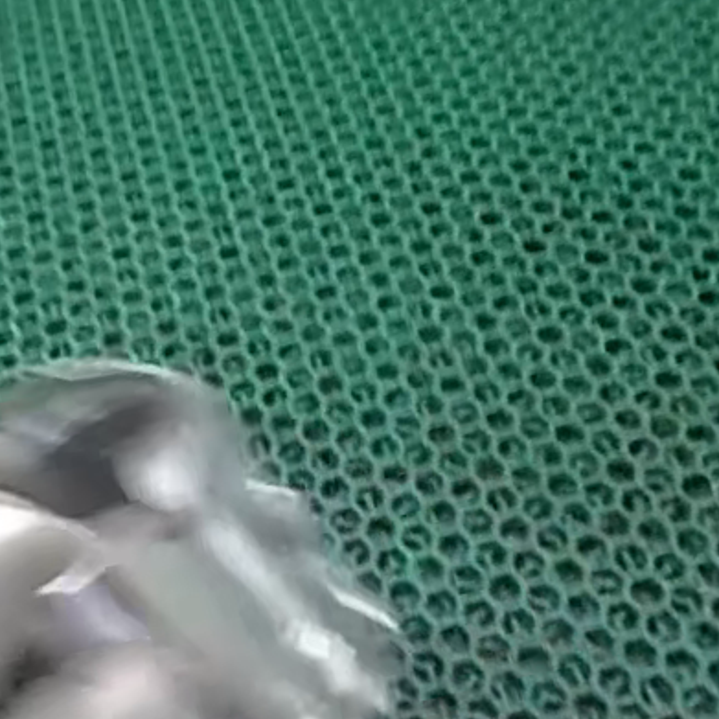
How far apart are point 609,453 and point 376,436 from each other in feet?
0.255

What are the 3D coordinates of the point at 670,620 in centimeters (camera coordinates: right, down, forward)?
(9.3, 8.0, 36.7)

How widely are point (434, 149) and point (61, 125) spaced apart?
16.0cm

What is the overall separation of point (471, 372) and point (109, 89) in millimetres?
213

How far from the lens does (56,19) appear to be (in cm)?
53.1

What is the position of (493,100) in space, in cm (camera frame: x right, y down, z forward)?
(5.5, -11.0, 50.2)

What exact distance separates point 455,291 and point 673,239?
8.8 cm

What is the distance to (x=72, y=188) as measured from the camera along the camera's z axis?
0.468m

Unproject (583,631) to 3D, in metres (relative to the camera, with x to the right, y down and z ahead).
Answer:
(0.067, 0.083, 0.363)

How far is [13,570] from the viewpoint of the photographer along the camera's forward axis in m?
0.219

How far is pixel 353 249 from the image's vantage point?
1.486 ft

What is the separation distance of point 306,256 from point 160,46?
5.65 inches

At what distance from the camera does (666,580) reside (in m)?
0.376

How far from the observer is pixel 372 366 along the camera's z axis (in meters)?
0.419

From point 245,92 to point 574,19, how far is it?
152mm

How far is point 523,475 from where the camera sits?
1.301ft

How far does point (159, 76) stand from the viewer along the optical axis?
511 millimetres

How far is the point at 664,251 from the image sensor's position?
1.503ft
